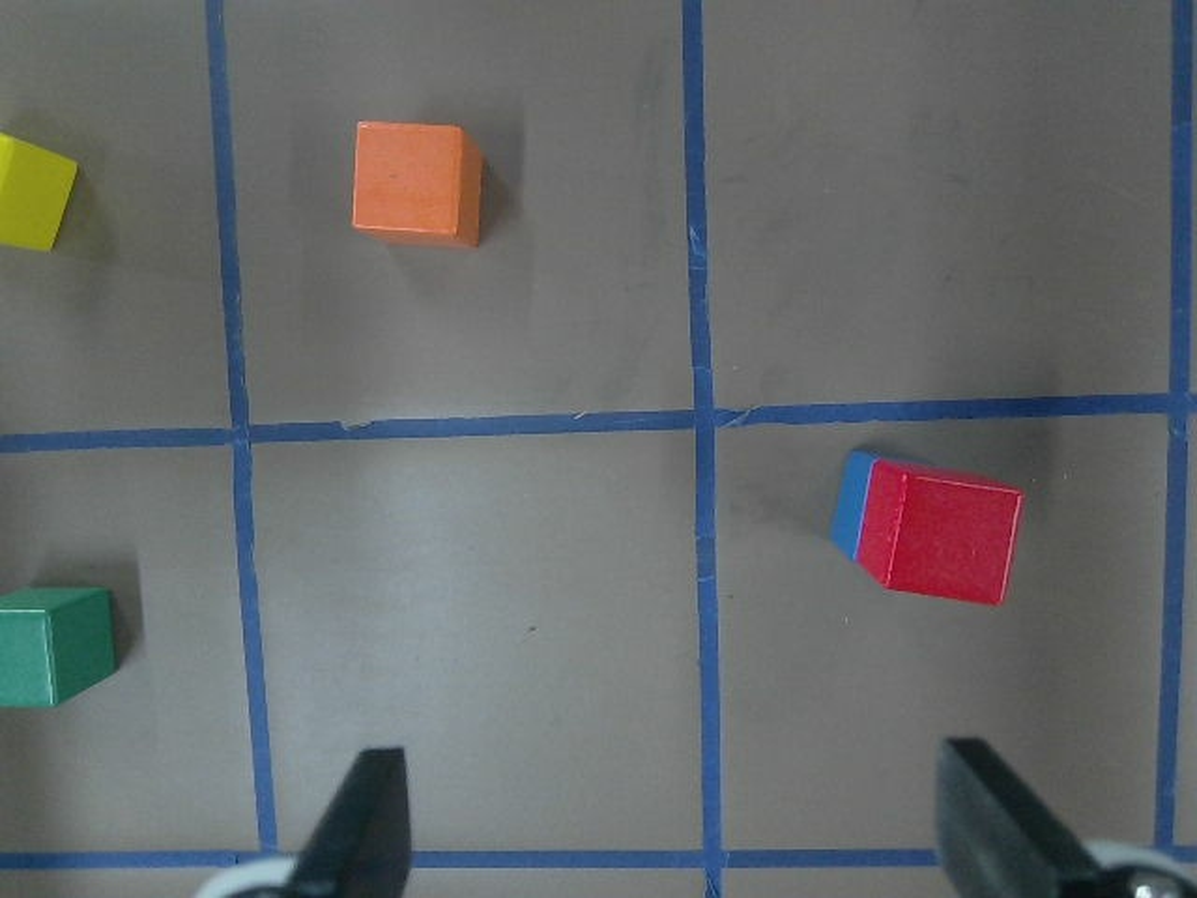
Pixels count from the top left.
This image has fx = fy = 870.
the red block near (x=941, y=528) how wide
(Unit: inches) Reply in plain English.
The width across the red block near (x=941, y=528) works out to 2.4 inches.
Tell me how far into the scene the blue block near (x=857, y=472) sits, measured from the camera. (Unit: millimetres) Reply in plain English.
The blue block near (x=857, y=472) appears at a camera distance of 420 millimetres.
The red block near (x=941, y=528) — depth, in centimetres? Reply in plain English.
From the viewpoint of this photo, the red block near (x=941, y=528) is 35.2 centimetres away.
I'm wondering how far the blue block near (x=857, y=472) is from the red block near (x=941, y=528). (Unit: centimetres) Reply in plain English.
A straight line from the red block near (x=941, y=528) to the blue block near (x=857, y=472) would be 7.3 centimetres long.
